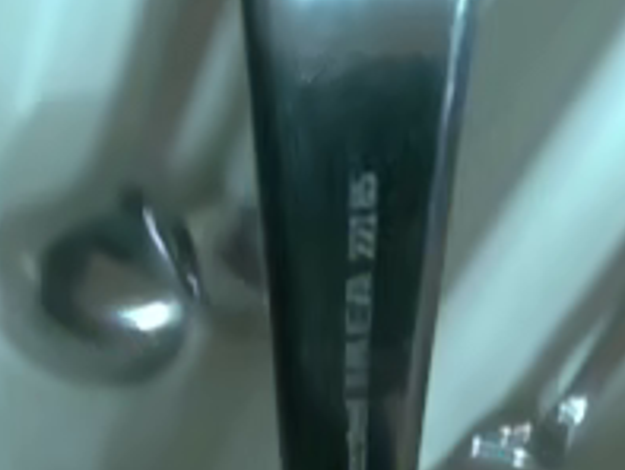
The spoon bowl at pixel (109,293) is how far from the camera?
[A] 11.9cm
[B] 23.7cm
B

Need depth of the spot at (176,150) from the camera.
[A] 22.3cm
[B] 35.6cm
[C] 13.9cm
A

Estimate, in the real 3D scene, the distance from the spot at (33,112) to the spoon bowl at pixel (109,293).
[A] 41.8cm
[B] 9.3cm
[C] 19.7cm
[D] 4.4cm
D

